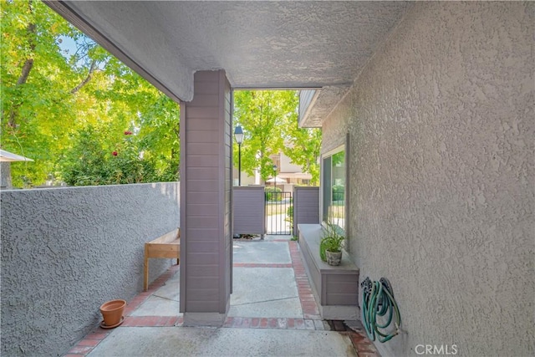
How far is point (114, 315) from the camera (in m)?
2.613
